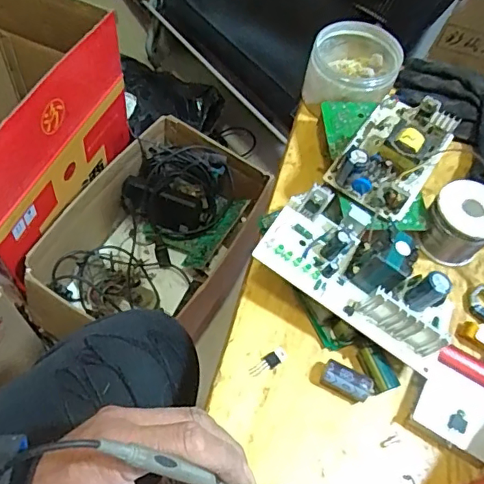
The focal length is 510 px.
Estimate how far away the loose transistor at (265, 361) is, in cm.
38.0
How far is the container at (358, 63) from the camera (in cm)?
50.5
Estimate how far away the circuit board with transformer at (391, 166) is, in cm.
43.3
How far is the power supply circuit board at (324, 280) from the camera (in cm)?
37.5
